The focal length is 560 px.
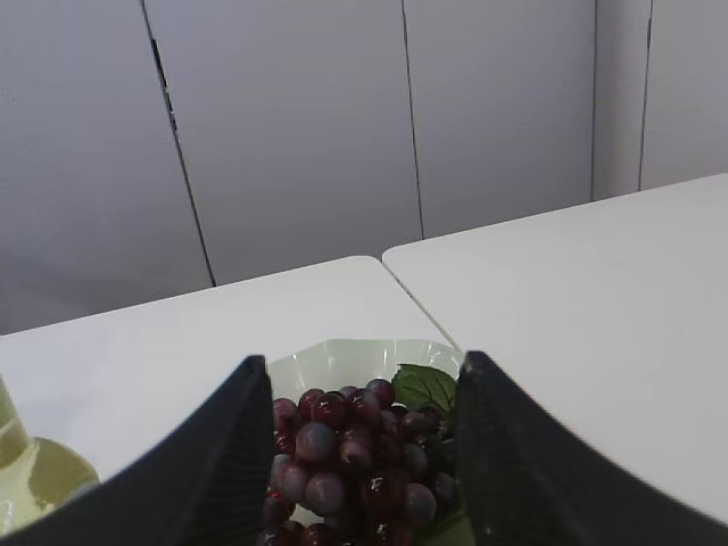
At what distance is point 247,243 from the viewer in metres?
1.060

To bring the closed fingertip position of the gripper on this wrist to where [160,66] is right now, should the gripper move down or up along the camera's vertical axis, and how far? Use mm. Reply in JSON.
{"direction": "up", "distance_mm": 327}

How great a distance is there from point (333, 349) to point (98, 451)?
0.192 metres

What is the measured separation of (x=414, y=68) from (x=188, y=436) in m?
1.039

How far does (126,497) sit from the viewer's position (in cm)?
6.9

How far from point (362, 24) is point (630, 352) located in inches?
29.67

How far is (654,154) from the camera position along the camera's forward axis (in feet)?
3.604

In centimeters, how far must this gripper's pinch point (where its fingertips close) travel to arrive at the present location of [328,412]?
17.4

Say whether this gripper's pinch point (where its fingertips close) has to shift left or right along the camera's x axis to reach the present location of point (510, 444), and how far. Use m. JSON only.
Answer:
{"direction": "right", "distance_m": 0.022}

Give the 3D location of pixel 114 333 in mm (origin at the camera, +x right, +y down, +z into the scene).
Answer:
(-265, 87, 591)

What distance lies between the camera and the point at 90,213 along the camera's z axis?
96.0cm

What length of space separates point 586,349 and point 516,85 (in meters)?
0.794

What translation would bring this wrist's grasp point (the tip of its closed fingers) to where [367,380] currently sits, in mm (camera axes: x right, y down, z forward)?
(2, 67, 277)

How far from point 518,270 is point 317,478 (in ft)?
1.382

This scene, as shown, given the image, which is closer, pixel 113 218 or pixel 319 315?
pixel 319 315

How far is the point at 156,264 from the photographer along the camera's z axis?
102.1 centimetres

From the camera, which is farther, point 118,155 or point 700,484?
point 118,155

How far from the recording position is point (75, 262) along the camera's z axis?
38.67 inches

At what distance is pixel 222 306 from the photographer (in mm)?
619

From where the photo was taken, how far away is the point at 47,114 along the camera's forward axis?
2.934 feet

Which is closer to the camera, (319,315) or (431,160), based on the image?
(319,315)

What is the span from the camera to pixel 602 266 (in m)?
0.603

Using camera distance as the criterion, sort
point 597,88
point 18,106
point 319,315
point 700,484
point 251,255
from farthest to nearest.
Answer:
point 597,88
point 251,255
point 18,106
point 319,315
point 700,484

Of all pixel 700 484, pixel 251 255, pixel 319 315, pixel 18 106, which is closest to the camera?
pixel 700 484

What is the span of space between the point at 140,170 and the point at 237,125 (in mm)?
180

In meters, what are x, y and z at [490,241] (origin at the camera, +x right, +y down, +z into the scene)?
(0.157, -0.012, 0.708)

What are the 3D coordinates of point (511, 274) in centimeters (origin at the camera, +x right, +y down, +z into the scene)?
(15.8, 2.6, 61.0)
